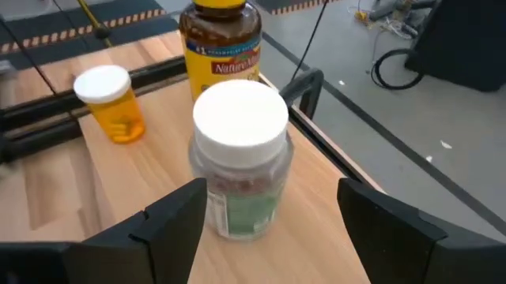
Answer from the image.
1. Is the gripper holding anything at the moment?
No, its fingers are open and don't appear to be holding anything.
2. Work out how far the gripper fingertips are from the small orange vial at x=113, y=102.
18.0 cm
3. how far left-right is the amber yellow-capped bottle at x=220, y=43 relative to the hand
left: 3.6 cm
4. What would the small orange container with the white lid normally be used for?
It is normally used to hold pills or other medication.
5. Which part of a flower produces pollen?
The anther
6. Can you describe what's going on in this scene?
Several containers stand on a light wooden surface, seen from just behind a pair of dark gripper fingers. A clear one with a white lid is nearest, with others farther back. Beyond the surface is a grey floor with a black cable and a dark object on it.
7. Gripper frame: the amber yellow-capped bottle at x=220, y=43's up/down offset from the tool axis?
up: 5.9 cm
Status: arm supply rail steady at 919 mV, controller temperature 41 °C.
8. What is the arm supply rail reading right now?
The arm supply rail is reading 919 mV.
